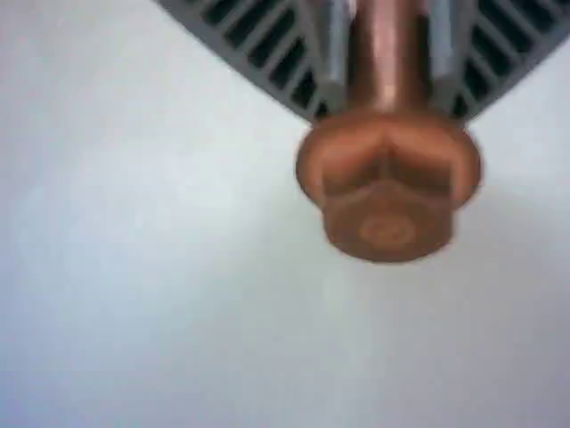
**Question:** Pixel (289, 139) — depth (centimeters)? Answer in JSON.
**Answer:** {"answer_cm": 14.0}

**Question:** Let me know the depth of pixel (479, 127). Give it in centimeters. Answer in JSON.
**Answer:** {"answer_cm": 13.6}

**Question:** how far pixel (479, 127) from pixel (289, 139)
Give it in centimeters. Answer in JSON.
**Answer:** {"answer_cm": 6.4}

